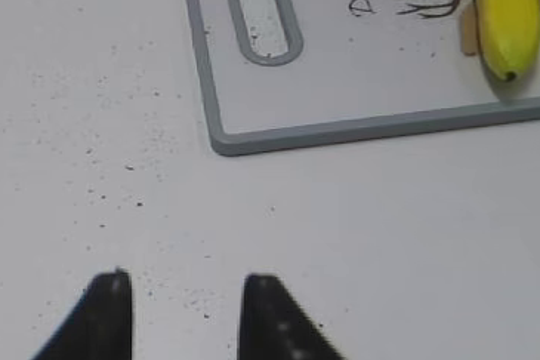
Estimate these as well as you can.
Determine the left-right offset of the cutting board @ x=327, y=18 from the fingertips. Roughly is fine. 9 centimeters to the right
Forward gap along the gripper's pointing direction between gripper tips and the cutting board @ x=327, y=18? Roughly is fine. 36 centimeters
